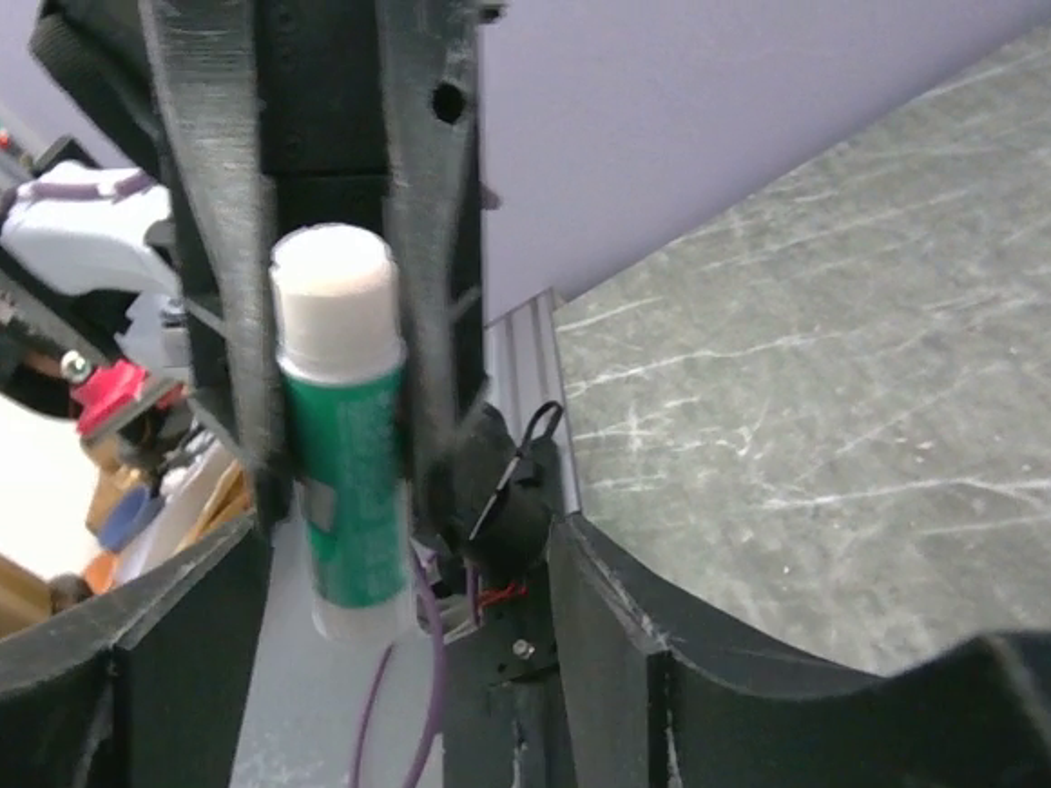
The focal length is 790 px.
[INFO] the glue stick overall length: 6.7 cm.
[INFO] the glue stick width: 1.5 cm.
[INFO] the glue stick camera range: 11.2 cm.
